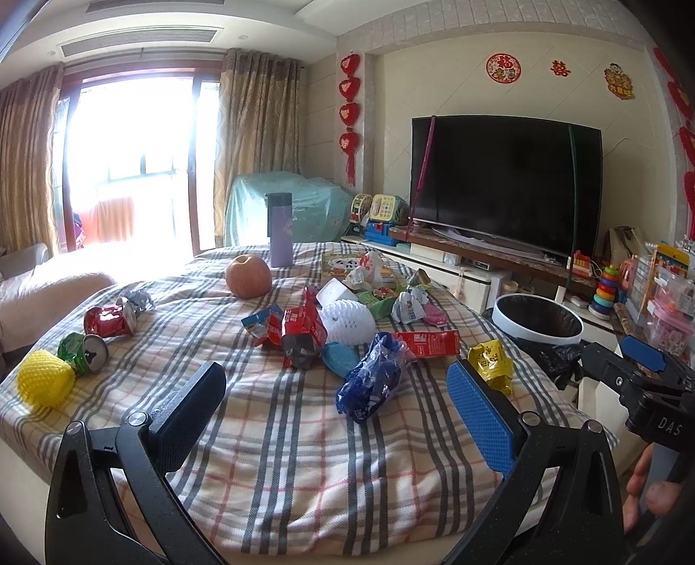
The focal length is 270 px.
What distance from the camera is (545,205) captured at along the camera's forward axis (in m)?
1.023

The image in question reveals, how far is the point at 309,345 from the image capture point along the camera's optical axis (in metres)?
0.300

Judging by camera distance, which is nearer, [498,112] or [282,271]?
[282,271]

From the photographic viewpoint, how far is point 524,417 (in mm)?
60

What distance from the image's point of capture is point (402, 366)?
26.4cm

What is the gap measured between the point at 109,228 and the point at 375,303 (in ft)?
10.758

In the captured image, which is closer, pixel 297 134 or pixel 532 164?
pixel 532 164

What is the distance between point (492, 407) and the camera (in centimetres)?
7.0

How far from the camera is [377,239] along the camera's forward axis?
1.857 meters

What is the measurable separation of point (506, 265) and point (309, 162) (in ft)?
7.703

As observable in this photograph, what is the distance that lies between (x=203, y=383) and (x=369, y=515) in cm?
16.4

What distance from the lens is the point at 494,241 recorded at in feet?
4.381

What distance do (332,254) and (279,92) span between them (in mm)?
2603

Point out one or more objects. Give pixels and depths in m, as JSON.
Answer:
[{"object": "plaid-covered counter", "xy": [278, 435], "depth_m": 0.223}]

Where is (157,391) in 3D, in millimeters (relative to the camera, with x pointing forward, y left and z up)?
(249, 211, -125)

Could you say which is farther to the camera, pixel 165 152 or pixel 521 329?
pixel 165 152

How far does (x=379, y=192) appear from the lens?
2.150m

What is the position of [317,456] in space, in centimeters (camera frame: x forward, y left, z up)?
(20.2, 1.5, -15.1)
